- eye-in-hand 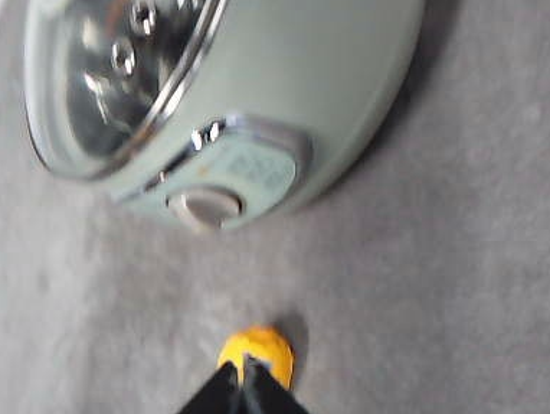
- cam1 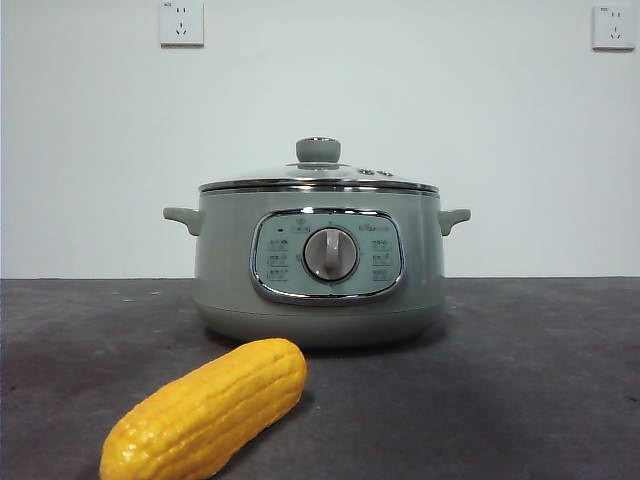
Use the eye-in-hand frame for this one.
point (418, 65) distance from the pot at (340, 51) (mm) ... 70
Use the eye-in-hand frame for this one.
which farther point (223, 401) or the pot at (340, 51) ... pot at (340, 51)
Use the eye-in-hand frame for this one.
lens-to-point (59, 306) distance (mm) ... 675
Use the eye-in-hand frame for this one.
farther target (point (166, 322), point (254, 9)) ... point (166, 322)
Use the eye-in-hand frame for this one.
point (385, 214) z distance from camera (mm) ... 366
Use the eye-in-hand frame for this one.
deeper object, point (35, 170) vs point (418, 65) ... point (35, 170)
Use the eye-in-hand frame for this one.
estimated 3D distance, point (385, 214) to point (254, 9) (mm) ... 139
